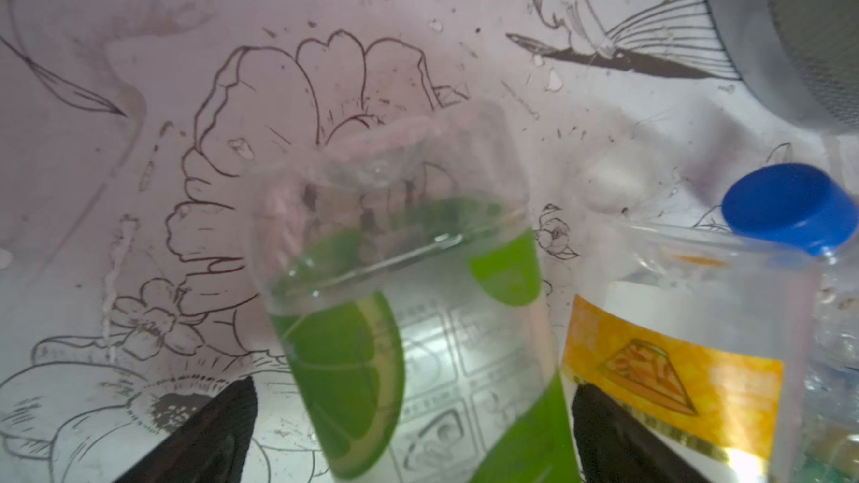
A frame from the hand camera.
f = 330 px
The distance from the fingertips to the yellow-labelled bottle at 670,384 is seven centimetres.
